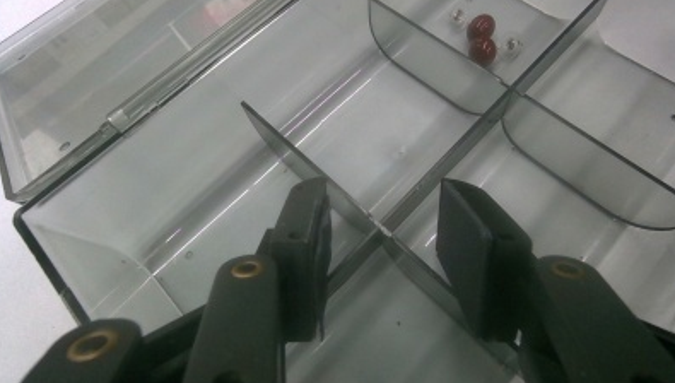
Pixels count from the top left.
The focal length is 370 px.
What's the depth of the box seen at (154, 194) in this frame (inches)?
Somewhere near 5.3 in.
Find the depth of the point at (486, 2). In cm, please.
About 15.5 cm from the camera.
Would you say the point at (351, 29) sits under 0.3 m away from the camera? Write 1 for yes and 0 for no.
1
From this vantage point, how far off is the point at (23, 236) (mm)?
86 mm, roughly.
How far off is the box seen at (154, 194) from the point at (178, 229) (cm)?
It comes to 1.7 cm.
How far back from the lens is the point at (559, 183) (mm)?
Maybe 123 mm.
